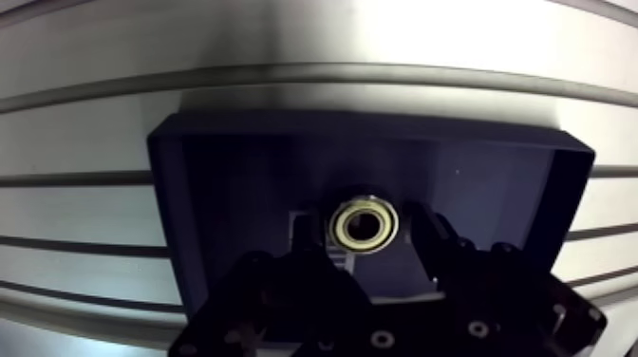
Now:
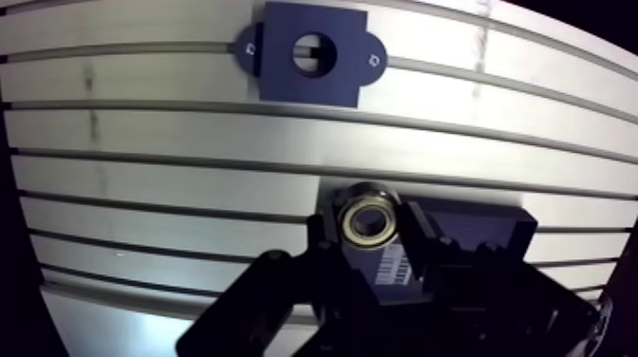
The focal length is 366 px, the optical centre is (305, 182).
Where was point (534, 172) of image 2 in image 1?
[575, 58]
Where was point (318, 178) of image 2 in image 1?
[139, 99]
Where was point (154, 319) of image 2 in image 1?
[27, 329]
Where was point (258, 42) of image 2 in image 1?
out of view
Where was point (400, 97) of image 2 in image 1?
out of view
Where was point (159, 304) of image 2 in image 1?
[28, 309]
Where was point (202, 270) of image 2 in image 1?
[49, 264]
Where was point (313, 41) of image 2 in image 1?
out of view
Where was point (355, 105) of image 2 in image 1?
out of view
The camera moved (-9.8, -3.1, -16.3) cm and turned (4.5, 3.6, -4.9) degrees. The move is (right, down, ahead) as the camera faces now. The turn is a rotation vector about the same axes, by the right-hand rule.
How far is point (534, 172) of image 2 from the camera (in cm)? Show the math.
In image 1: (575, 58)
Lens distortion: too large to triangulate
Depth ≈ 32.3 cm
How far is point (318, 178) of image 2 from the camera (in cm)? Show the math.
In image 1: (139, 99)
Lens distortion: too large to triangulate
Depth ≈ 32.1 cm
